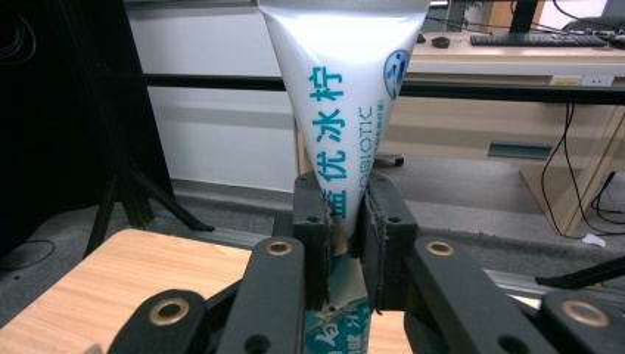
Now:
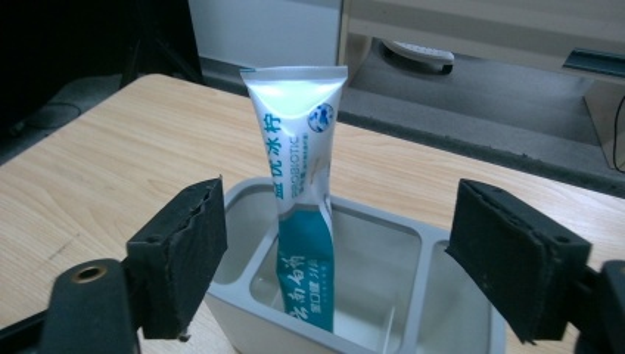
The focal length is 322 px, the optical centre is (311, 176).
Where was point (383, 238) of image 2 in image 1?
out of view
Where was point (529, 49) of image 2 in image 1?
[457, 145]
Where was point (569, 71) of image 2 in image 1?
[494, 158]
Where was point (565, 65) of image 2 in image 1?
[489, 154]
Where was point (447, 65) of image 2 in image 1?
[398, 159]
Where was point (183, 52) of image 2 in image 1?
[157, 180]
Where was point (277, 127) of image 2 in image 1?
moved
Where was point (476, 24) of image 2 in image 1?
[409, 130]
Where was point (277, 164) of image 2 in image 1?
moved
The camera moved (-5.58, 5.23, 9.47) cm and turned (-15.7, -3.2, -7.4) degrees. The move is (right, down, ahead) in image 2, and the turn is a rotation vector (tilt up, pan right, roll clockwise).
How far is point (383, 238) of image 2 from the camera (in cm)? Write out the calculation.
Match in image 1: out of view, so can't triangulate
Estimated depth ≈ 18.4 cm
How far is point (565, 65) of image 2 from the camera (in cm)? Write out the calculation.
Match in image 1: (489, 154)
Lens distortion: small
With the camera's turn undone = (489, 154) rotated by (15.7, 3.2, 7.4) degrees = (530, 86)
Disparity in x = 530 - 565 = -35 px
Pixels from centre = 530 - 311 = 219 px
Depth = (focal length × move right - pixels from centre × move ahead) / disparity = (322 × (-5.58) - 219 × 9.47) / (-35) = (-1796.76 - 2073.93) / (-35) = -3870.69 / (-35) = 110.6 cm
